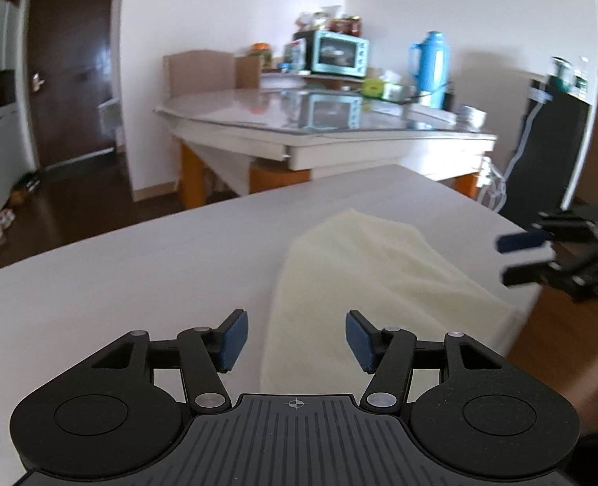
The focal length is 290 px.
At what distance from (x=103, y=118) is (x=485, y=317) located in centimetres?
288.1

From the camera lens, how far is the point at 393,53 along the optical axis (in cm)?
154.3

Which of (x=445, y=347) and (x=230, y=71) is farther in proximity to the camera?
(x=230, y=71)

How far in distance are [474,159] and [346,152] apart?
64.9 centimetres

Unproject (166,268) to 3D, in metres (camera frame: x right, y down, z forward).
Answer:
(-0.138, 0.027, 0.280)

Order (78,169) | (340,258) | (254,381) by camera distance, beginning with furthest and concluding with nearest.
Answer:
1. (78,169)
2. (340,258)
3. (254,381)

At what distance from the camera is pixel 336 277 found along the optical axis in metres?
0.274

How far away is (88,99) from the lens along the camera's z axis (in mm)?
2150

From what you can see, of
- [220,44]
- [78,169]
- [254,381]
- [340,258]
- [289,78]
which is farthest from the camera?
[78,169]

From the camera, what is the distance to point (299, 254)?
299 millimetres

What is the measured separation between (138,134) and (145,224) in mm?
1542

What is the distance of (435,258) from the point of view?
1.027ft

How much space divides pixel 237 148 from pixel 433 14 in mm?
1675

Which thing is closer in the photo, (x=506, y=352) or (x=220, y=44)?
(x=506, y=352)

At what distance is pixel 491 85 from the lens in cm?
110.4

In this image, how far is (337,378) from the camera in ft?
0.623

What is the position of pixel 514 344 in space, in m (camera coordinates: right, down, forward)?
(0.210, 0.098, 0.214)

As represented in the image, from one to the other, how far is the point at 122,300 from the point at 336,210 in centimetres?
30.1

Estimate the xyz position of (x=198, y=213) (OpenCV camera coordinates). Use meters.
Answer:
(-0.137, -0.040, 0.381)

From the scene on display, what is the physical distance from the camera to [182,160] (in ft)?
3.187

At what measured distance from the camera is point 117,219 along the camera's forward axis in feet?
5.063

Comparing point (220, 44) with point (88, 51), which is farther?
point (88, 51)

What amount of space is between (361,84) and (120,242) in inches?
78.85
